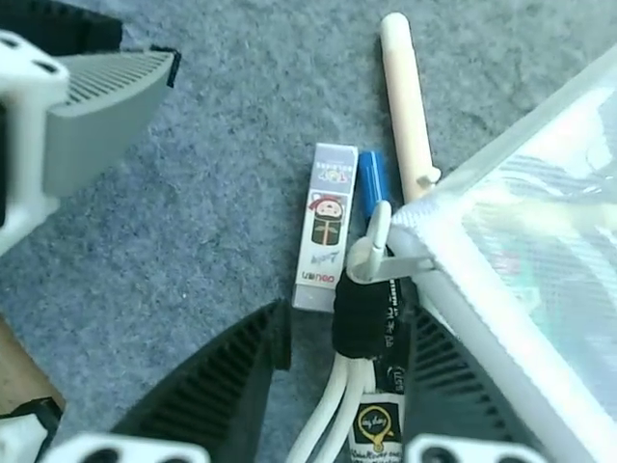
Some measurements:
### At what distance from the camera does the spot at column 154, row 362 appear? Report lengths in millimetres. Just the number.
168

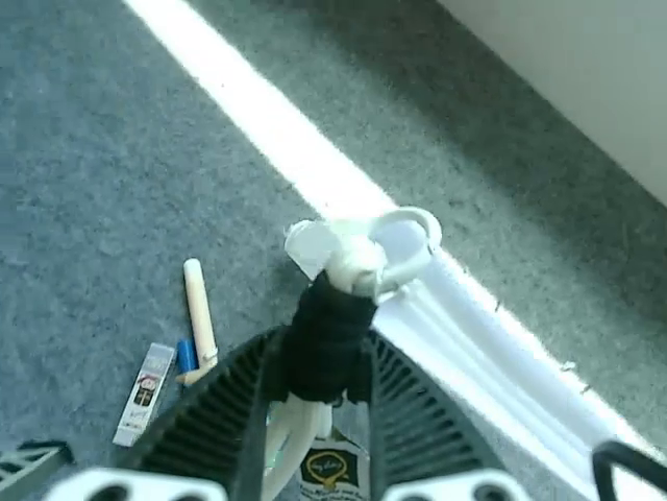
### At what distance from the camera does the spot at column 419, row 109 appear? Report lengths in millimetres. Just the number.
401

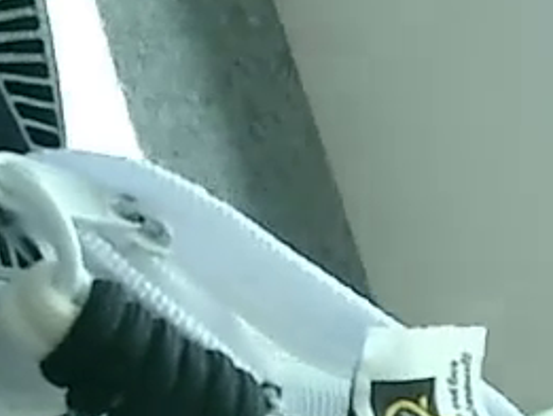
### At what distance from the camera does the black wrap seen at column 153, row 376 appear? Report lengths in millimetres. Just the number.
120

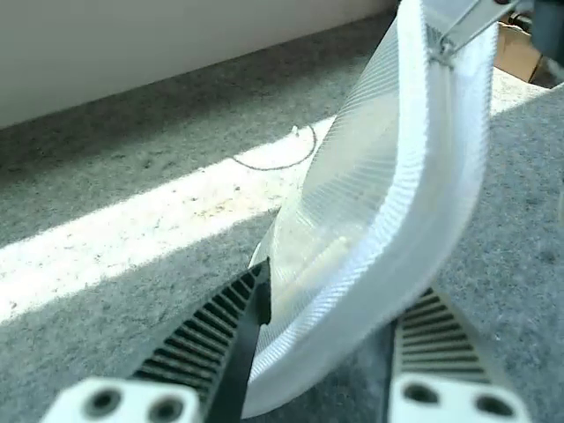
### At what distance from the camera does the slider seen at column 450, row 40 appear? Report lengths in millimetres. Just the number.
115

